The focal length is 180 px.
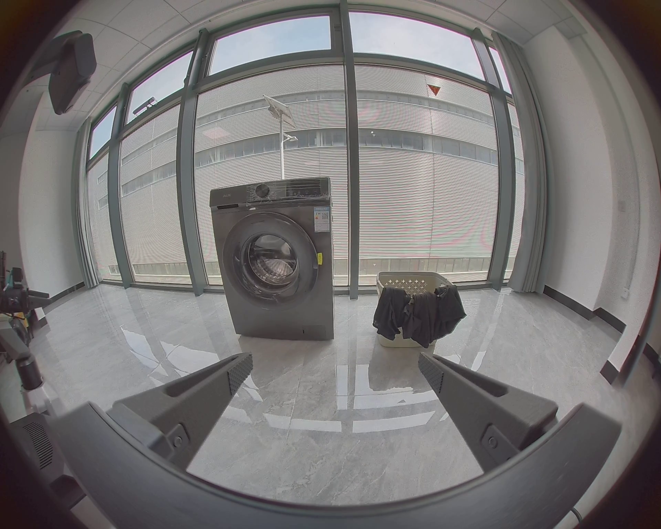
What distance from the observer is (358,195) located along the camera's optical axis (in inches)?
46.41

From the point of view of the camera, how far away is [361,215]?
1360mm

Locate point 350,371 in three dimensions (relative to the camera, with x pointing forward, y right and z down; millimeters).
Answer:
(732, 86, 480)

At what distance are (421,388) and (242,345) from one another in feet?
2.98

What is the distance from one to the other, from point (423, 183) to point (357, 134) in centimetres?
64.5

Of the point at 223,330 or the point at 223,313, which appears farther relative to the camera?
the point at 223,313

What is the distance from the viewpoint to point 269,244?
31.92 inches

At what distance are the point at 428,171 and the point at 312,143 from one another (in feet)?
3.10

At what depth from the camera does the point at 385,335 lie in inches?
29.57

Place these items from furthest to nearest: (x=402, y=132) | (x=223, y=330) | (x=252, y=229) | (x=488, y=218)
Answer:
(x=488, y=218) → (x=402, y=132) → (x=223, y=330) → (x=252, y=229)

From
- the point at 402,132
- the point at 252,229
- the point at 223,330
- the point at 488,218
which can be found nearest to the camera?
the point at 252,229

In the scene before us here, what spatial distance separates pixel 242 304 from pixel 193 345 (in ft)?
1.41

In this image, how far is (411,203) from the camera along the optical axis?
4.322 feet

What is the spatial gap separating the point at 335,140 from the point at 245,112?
2.671 ft

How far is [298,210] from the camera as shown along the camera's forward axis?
0.73 metres

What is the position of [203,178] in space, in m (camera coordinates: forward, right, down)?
(1.291, -1.145, -0.772)

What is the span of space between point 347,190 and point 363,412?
1.34 metres

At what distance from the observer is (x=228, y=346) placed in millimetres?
856

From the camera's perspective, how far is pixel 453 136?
1.12 metres

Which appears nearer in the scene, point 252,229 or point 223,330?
point 252,229

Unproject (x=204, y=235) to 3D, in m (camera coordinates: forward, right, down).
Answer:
(1.443, -1.181, -0.274)

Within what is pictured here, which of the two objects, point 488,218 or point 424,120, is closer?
point 424,120

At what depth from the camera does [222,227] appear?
29.82 inches
